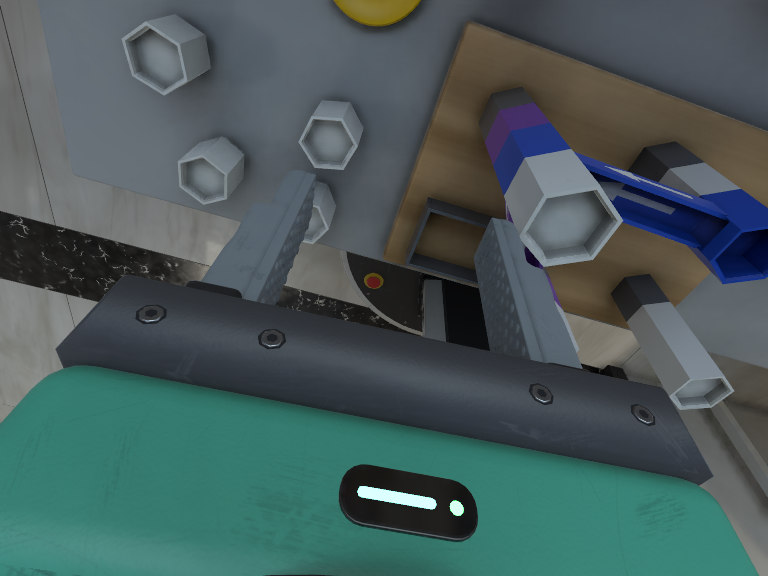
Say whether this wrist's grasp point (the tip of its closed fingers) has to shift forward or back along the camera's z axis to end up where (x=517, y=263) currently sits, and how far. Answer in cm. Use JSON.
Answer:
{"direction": "back", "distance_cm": 2.7}

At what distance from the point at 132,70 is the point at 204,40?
5.4 centimetres

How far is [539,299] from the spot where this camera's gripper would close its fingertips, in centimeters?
6.5

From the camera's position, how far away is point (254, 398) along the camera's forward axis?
0.209 feet

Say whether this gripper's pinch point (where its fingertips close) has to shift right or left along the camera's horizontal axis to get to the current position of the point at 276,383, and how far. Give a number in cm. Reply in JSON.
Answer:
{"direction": "left", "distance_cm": 2.3}

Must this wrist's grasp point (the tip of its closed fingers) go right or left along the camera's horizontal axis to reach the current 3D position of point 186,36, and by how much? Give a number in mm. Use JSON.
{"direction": "left", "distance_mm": 137}

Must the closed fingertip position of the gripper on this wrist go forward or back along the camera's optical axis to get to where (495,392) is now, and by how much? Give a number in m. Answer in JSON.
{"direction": "back", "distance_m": 0.088}

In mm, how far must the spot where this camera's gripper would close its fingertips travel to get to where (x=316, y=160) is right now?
169

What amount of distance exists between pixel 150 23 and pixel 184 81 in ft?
0.114

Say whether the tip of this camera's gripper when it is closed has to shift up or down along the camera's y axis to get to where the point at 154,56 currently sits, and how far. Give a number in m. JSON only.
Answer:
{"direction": "up", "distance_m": 0.126}

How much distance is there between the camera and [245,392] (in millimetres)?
65

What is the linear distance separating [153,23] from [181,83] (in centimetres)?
3.5

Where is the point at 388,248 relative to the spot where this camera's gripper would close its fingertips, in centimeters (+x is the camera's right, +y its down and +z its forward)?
(-0.2, -0.9, 21.9)

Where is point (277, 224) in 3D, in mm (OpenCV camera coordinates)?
(-31, -19, 121)

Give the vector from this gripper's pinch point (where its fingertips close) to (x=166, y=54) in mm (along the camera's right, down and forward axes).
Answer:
(-150, -127, 110)

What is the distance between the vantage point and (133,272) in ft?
4.563

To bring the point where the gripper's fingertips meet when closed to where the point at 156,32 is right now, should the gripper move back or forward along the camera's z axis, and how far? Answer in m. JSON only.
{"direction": "forward", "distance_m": 0.102}

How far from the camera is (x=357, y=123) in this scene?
313 millimetres

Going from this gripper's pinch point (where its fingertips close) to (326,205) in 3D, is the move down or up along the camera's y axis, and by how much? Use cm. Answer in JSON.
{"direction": "up", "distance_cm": 4.1}

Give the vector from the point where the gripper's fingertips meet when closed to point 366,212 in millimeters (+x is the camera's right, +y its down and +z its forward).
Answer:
(-22, -42, 219)
